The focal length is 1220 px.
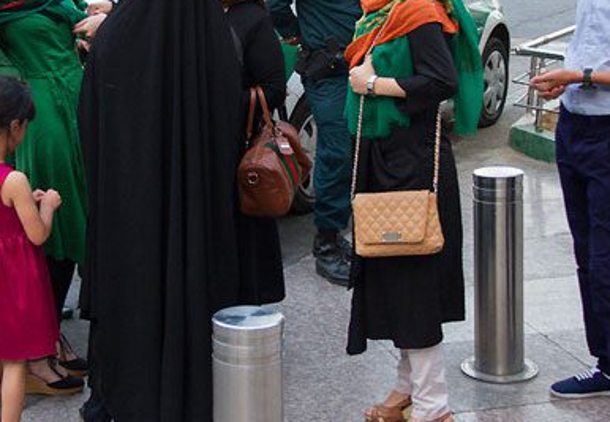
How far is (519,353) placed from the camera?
4.80 m

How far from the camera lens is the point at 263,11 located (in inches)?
176

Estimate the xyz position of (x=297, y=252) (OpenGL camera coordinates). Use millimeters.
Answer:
(-39, -222, -6609)

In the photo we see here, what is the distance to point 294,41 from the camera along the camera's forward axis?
6397 mm

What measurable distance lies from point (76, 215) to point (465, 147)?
4479 mm

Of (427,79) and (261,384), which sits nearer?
(261,384)

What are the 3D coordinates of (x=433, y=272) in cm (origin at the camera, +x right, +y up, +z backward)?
(43, -20, -408)

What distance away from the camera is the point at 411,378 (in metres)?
4.21

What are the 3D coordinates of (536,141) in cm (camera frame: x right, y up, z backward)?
(155, 47, -825)

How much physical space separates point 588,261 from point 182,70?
1.59m

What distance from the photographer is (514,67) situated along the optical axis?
39.3 feet

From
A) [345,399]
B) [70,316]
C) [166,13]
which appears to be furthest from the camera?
[70,316]

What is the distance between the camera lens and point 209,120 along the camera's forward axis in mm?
4024

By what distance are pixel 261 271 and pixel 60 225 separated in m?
0.88

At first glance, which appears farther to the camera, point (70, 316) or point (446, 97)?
point (70, 316)

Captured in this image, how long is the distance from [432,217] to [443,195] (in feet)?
0.58

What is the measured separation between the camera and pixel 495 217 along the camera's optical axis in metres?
4.69

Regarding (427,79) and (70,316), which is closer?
(427,79)

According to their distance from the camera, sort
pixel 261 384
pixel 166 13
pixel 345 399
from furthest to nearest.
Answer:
pixel 345 399 → pixel 166 13 → pixel 261 384

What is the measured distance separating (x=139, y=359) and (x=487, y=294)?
1.44 meters

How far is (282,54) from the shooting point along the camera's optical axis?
4438mm

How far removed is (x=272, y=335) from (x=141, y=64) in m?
1.12

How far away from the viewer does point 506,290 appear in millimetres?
4721
